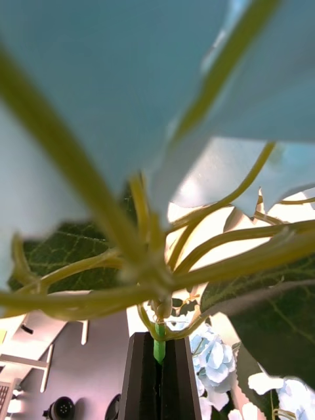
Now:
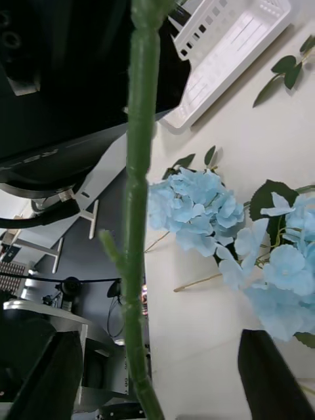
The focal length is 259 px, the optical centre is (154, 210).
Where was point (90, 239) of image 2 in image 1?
[82, 344]
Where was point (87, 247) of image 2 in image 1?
[80, 355]
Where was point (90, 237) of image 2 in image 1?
[82, 343]
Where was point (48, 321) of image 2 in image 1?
out of view
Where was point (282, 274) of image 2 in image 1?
out of view
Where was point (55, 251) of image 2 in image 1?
[44, 362]
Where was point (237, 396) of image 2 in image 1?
out of view
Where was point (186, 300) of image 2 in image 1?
out of view
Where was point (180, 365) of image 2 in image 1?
out of view
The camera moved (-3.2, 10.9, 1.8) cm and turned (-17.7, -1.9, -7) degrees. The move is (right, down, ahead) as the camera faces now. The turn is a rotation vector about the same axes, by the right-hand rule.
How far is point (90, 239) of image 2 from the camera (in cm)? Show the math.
In image 1: (82, 344)
Lens distortion: small
With the camera's turn undone = (82, 344) rotated by (17.7, 1.9, 7) degrees = (88, 246)
Disparity in y = 246 − 239 = 7 px, too small to triangulate
Depth by eye ≈ 319.6 cm
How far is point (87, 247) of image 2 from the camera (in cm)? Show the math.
In image 1: (80, 355)
Lens distortion: small
With the camera's turn undone = (80, 355) rotated by (17.7, 1.9, 7) degrees = (86, 254)
Disparity in y = 254 − 247 = 7 px, too small to triangulate
Depth by eye ≈ 318.2 cm
